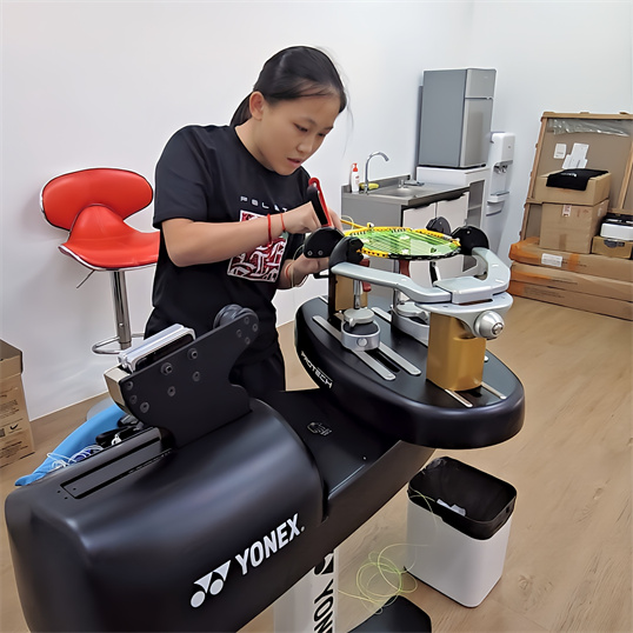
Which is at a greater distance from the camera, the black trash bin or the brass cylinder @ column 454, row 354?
It would be the black trash bin.
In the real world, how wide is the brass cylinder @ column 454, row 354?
Looks like 0.10 m.
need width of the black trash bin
That'd be about 0.24 m.
